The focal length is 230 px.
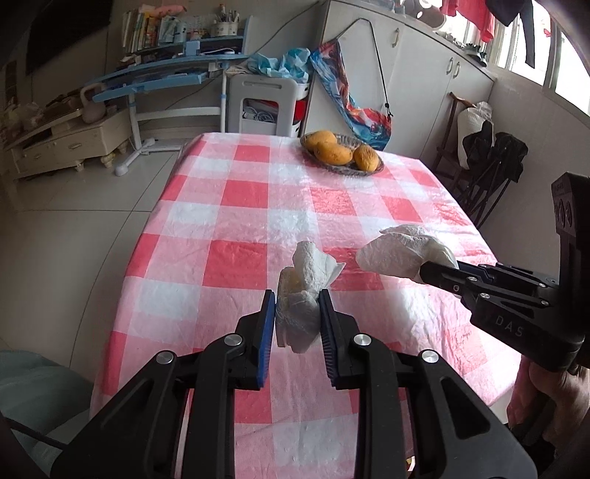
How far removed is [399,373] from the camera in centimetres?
6.1

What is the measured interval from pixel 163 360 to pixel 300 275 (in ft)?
0.283

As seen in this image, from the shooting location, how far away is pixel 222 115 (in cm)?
103.4

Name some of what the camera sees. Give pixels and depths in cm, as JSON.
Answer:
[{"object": "checked tablecloth", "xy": [236, 206], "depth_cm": 25.2}, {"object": "crumpled tissue", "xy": [304, 286], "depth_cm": 12.2}]

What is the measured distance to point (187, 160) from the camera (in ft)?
0.983

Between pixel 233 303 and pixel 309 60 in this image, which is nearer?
pixel 233 303

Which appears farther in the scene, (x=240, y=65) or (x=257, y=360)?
(x=240, y=65)

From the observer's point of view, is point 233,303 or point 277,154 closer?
point 233,303

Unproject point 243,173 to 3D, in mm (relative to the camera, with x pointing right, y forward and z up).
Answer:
(-70, 302, 92)

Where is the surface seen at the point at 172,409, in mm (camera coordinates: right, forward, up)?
(-37, 47, -52)

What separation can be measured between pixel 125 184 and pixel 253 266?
112.8 centimetres

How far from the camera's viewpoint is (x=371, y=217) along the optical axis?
0.281 m

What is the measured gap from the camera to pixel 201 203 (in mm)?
247

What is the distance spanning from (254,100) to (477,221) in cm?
139.9

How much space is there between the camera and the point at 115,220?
2.430 ft

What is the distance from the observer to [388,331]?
0.569 ft

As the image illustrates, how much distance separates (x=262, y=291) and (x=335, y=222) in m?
0.124

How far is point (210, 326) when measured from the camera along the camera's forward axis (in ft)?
0.506
